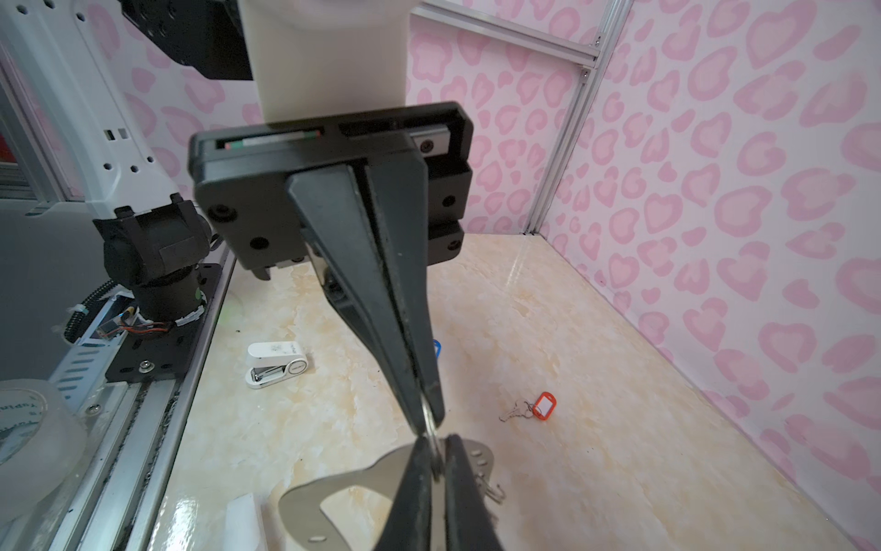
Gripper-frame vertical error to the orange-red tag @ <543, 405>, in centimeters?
Down: 24.7 cm.
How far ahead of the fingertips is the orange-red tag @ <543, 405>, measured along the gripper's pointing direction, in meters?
About 0.237 m.
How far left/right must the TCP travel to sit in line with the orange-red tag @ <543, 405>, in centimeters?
Right: 14.5 cm.
